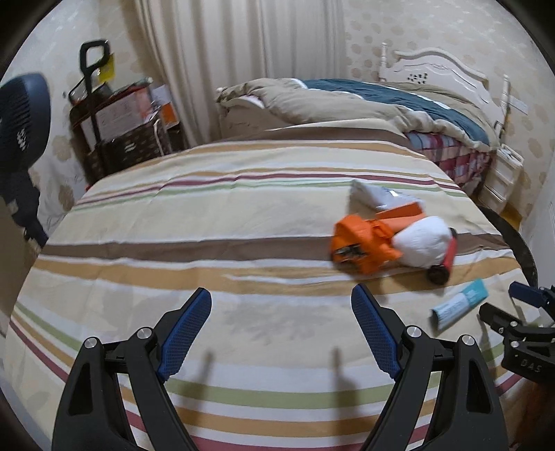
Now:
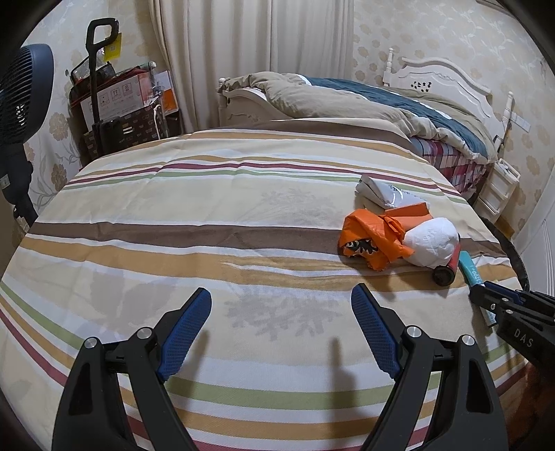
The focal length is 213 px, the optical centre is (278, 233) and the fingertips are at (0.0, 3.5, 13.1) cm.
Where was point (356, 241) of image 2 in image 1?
[347, 247]
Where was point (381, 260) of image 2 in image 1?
[370, 264]
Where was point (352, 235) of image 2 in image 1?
[341, 241]
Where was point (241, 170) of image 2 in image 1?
[238, 183]
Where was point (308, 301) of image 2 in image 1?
[299, 307]
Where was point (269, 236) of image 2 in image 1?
[263, 247]
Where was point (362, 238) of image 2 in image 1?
[351, 243]
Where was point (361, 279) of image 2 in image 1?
[353, 283]
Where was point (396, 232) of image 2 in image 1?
[384, 236]
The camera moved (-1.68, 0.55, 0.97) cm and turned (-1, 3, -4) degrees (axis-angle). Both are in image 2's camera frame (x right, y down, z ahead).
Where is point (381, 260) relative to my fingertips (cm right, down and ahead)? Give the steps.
Same point in image 1: (370, 264)
Lens distortion: too large to triangulate
Depth ≈ 15.2 cm
Right of the camera ≈ 8.0 cm
Down from the camera ≈ 2.1 cm
Offset = (right, down, depth) - fingertips = (8.0, 2.1, 15.2) - (0.0, 3.5, 13.1) = (8.0, -1.4, 2.1) cm
Between the fingers? no
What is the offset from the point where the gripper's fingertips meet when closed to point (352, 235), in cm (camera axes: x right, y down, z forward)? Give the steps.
Same point in image 1: (341, 241)
Lens distortion: small
With the camera's turn undone = (341, 241) rotated by (1, -3, 4) degrees = (328, 241)
Shift in x = 328 - 352 = -24 px
Pixels from centre = 328 - 278 = 50 px
Depth = (focal length * move right - pixels from centre * move ahead) / shift = (213 * (-1.68) - 50 * 0.97) / (-24) = (-357.84 - 48.5) / (-24) = -406.34 / (-24) = 16.9 cm
Right of the camera ≈ 6.1 cm
Down from the camera ≈ 0.2 cm
Offset = (right, down, depth) - fingertips = (6.1, 0.2, 16.9) - (0.0, 3.5, 13.1) = (6.1, -3.3, 3.8) cm
Between the fingers? no
